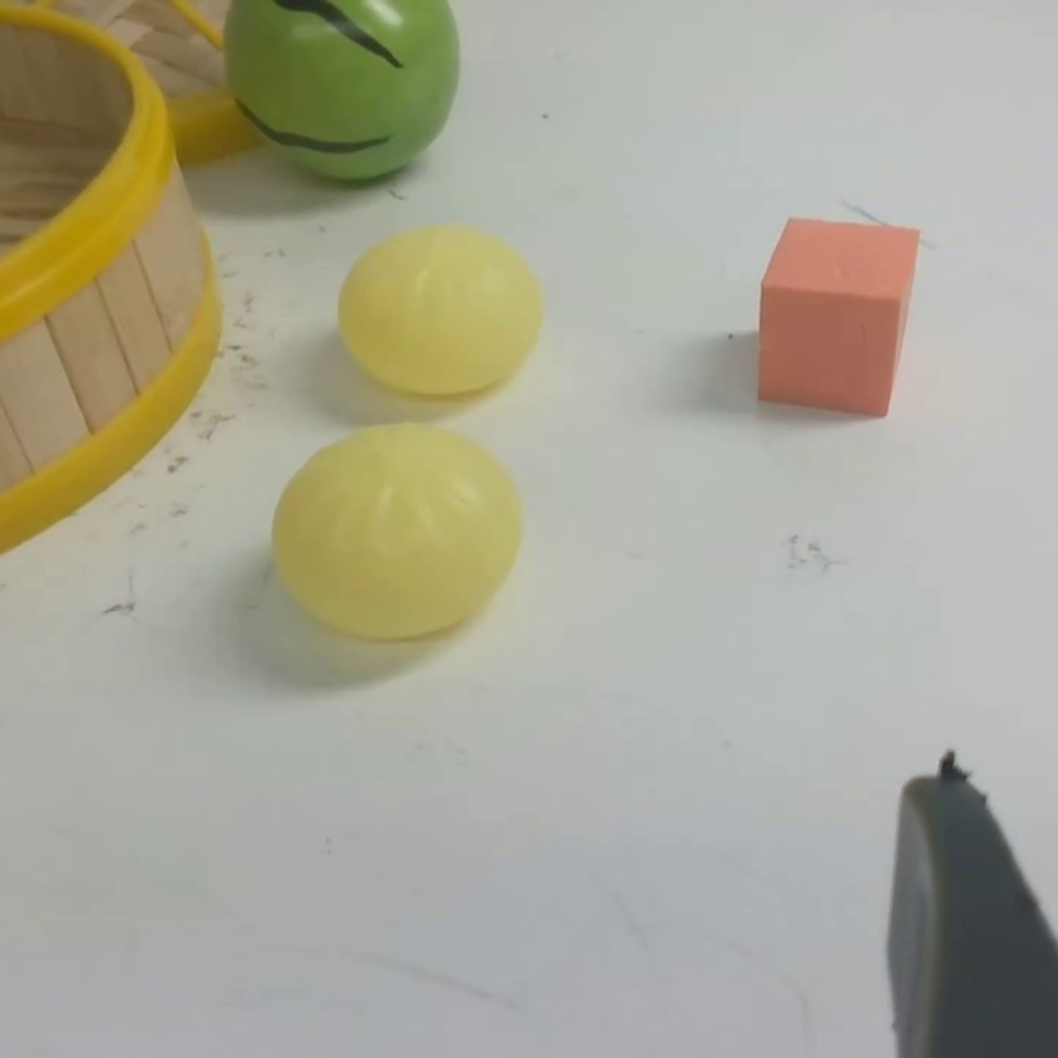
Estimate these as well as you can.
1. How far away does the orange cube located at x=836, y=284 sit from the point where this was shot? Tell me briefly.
The orange cube located at x=836, y=284 sits 32.7cm from the camera.
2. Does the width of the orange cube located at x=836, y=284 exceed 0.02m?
Yes.
